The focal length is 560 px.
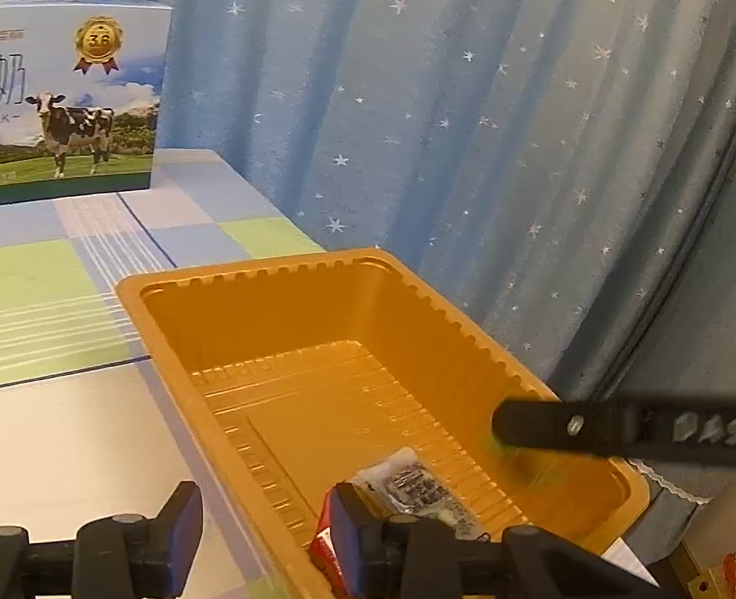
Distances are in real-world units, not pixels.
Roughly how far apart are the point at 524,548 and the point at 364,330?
343mm

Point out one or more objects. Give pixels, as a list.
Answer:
- clear packet (420,494)
- red candy (328,555)

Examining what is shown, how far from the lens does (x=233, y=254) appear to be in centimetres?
49.3

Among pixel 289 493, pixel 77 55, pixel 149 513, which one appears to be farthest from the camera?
pixel 77 55

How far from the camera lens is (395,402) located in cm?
38.6

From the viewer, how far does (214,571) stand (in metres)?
0.236

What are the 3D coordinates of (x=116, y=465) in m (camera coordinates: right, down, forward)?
(-0.134, 0.088, 0.268)

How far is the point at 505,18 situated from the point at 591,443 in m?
0.859

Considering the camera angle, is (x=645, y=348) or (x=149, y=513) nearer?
(x=149, y=513)

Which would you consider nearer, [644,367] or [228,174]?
[228,174]

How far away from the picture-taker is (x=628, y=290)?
1196mm

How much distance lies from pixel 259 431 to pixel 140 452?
0.244 ft

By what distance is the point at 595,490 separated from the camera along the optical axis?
11.78 inches

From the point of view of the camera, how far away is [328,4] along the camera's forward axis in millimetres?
704

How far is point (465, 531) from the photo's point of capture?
0.276 metres

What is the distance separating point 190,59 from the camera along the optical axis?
68.0cm

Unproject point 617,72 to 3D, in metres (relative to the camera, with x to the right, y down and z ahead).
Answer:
(0.476, -0.424, 0.903)

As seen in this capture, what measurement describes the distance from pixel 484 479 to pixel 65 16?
51.8cm
